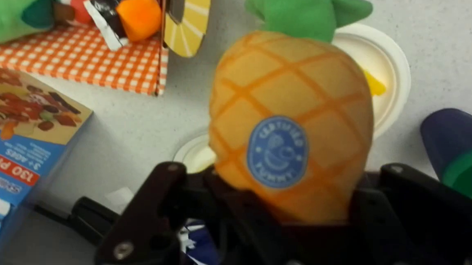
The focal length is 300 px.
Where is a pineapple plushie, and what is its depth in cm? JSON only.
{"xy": [302, 106], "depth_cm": 10.5}
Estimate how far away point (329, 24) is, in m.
0.13
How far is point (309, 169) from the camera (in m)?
0.10
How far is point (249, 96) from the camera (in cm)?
11.1
